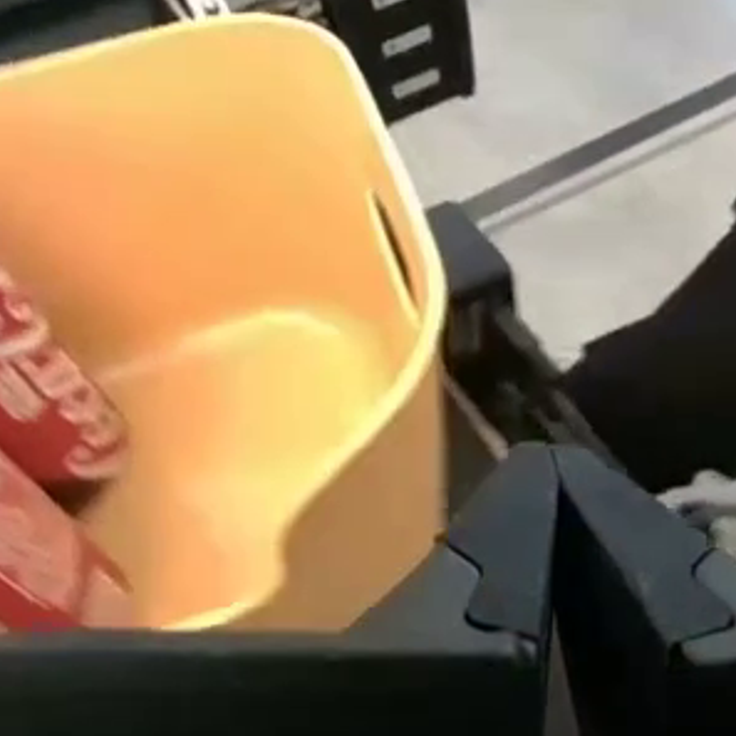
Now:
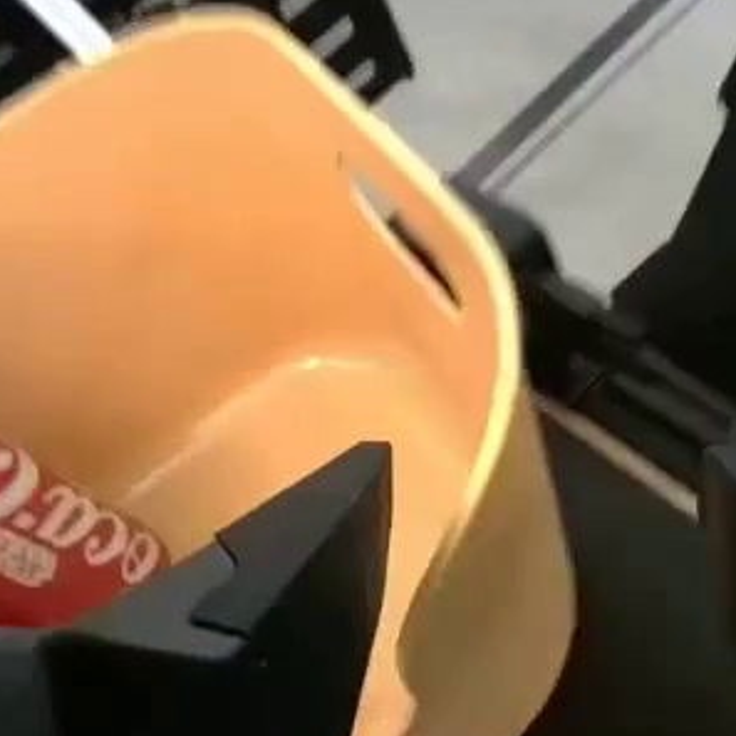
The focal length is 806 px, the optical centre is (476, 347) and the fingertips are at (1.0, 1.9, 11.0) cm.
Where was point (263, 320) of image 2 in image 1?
[264, 274]
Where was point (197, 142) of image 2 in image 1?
[254, 116]
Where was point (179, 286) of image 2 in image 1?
[199, 224]
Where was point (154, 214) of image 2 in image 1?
[200, 161]
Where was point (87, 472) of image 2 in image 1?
[85, 345]
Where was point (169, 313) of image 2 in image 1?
[183, 243]
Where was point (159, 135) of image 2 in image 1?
[226, 100]
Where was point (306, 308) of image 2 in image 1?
[301, 275]
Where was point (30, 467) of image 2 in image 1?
[43, 325]
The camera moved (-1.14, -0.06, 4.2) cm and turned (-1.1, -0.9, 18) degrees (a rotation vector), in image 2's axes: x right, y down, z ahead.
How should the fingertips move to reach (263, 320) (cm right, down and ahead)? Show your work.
Match in image 1: (264, 274)
Lens distortion: small
With the camera's turn undone = (264, 274) rotated by (1.1, 0.9, -18) degrees = (263, 326)
Disparity in y = 326 - 320 = 6 px, too small to triangulate
Depth by eye ≈ 26.5 cm
Right of the camera = (x - centre x) * depth / focal length = (263 - 476) * 26.5 / 806 = -7.0 cm
Down from the camera = (y - centre y) * depth / focal length = (320 - 347) * 26.5 / 806 = -0.9 cm
From the fingertips = (right, down, depth) - fingertips = (-7.0, -0.9, 26.5) - (1.0, 1.9, 11.0) = (-8.0, -2.8, 15.5) cm
Is that point where the fingertips would close? no
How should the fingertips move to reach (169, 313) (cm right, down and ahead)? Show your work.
Match in image 1: (183, 243)
Lens distortion: small
With the camera's turn undone = (183, 243) rotated by (1.1, 0.9, -18) degrees = (177, 322)
Disparity in y = 322 - 313 = 9 px, too small to triangulate
Depth by eye ≈ 25.0 cm
Right of the camera = (x - centre x) * depth / focal length = (169 - 476) * 25.0 / 806 = -9.5 cm
Down from the camera = (y - centre y) * depth / focal length = (313 - 347) * 25.0 / 806 = -1.1 cm
From the fingertips = (right, down, depth) - fingertips = (-9.5, -1.1, 25.0) - (1.0, 1.9, 11.0) = (-10.5, -3.0, 14.0) cm
Is that point where the fingertips would close? no
